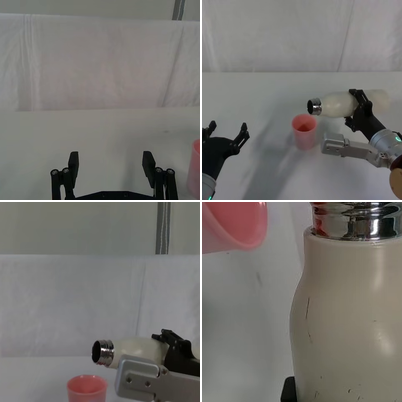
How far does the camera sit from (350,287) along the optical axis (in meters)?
0.120

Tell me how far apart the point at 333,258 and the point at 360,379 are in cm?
5.5

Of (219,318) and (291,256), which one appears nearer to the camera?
(219,318)

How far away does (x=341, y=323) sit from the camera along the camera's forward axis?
4.89 inches

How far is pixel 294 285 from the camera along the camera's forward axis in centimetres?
44.2

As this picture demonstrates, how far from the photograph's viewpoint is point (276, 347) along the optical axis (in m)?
0.343

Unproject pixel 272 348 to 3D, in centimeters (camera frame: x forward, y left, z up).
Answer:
(33.5, 3.1, -5.1)

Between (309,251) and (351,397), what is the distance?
0.227 ft

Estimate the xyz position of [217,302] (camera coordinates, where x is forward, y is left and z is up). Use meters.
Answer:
(0.254, 0.068, 0.000)

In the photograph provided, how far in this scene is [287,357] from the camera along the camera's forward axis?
36.8 cm

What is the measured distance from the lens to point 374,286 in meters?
0.118

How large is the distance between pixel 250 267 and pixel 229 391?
128 mm

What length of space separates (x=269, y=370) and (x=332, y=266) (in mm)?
219

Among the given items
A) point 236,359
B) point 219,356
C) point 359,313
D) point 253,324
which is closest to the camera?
point 359,313

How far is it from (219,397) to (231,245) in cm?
14.6

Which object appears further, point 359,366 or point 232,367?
point 232,367

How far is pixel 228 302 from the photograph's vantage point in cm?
27.0

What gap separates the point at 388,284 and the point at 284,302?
0.910 feet

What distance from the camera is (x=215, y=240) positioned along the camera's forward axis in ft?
0.405

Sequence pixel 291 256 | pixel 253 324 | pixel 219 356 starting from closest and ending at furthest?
1. pixel 219 356
2. pixel 253 324
3. pixel 291 256

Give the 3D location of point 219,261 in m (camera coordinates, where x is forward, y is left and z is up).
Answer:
(0.268, 0.071, 0.035)

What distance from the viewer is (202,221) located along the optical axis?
0.113 m

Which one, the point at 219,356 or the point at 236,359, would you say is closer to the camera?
the point at 219,356
